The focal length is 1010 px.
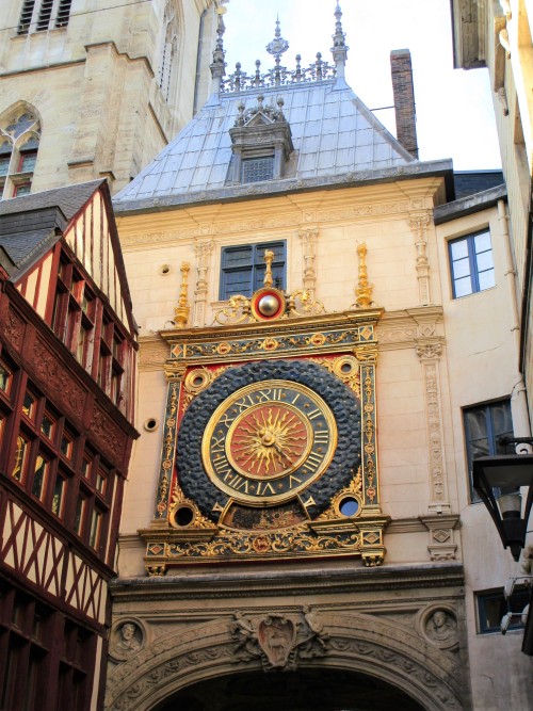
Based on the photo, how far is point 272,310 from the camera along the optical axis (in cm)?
1645

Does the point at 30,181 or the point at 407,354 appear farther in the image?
the point at 30,181

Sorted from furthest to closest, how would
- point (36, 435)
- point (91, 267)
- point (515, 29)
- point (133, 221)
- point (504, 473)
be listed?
point (133, 221)
point (91, 267)
point (36, 435)
point (515, 29)
point (504, 473)

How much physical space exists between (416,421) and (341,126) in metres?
7.76

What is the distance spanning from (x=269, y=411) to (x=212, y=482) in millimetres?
1409

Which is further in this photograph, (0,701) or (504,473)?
(0,701)

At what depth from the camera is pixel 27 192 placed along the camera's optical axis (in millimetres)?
29297

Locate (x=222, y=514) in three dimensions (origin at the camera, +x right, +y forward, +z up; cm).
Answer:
(-65, 1483, -234)

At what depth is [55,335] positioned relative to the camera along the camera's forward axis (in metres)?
13.2

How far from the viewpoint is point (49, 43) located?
32.7m

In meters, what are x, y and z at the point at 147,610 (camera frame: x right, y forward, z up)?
(-1.70, 14.39, -3.64)

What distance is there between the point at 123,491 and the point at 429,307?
5.54 metres

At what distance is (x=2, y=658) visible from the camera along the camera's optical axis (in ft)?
37.4

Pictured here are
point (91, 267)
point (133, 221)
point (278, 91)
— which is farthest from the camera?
point (278, 91)

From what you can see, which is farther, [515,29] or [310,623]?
[310,623]

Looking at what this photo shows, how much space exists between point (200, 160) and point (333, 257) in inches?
187

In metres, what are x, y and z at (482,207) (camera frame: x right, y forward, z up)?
(3.47, 16.20, 2.38)

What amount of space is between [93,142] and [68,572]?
18.2m

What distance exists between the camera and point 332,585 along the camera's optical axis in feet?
45.3

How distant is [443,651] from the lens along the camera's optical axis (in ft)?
43.0

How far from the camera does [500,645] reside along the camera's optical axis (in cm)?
1280

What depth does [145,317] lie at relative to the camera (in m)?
17.2

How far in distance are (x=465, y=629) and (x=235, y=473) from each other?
4.10 metres
